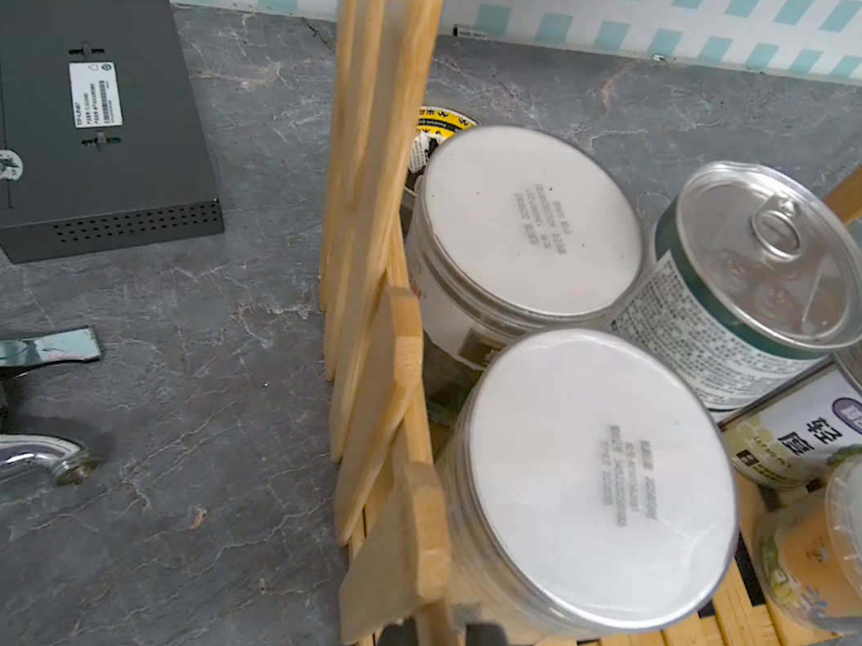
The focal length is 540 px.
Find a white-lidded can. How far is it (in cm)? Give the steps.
Location: (585, 470)
Edge pixels: (572, 328), (600, 635)
Apparent size = sqrt((600 - 572)**2 + (635 - 328)**2) = 308 px
Actual size ~ 8.2 cm
Depth = focal length * actual size / apparent size = 540 * 8.2 / 308 = 14.4 cm
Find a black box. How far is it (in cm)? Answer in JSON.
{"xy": [102, 172], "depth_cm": 27.0}
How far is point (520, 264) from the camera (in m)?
0.18
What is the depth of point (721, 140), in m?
0.46
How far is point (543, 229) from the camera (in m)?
0.19
